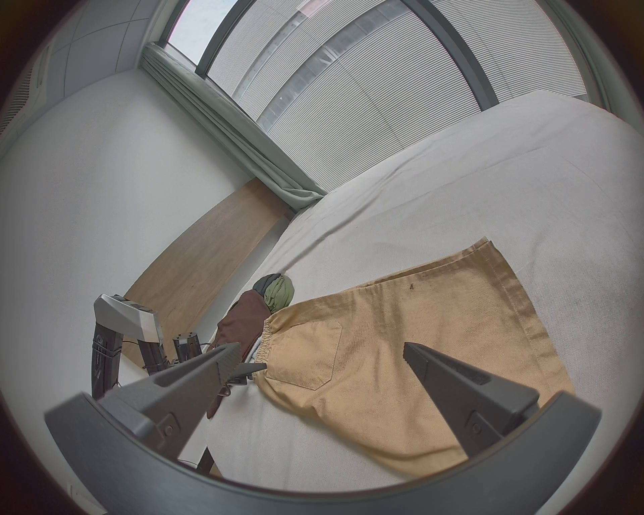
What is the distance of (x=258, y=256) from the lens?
1172 mm

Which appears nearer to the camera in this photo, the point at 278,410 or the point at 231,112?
the point at 278,410

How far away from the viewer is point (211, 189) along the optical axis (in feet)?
3.490

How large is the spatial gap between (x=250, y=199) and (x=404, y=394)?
1.380 metres

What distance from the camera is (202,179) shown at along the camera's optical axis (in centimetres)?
103.0

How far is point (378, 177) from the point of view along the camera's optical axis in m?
0.776

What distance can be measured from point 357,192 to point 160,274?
3.609 ft

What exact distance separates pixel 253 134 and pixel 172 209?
753 millimetres

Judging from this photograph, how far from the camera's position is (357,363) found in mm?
214

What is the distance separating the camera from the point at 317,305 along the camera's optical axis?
0.334 metres

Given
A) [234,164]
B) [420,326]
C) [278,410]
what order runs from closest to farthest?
[420,326], [278,410], [234,164]

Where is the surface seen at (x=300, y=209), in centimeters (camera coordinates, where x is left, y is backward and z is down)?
(17.4, -145.0, -41.4)

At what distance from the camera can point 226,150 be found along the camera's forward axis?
117.6 cm

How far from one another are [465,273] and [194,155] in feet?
5.341

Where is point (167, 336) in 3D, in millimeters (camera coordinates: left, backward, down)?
(766, -644, 390)

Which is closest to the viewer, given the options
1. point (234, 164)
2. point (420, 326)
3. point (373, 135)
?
point (420, 326)

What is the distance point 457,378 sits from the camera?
4.7 centimetres

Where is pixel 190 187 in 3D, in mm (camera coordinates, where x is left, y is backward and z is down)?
(887, -958, -479)

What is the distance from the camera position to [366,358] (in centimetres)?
21.3

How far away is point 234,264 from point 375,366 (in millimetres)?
1023

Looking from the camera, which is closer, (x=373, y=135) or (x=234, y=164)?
(x=373, y=135)

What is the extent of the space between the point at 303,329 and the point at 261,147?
4.221ft

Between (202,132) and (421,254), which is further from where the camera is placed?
(202,132)
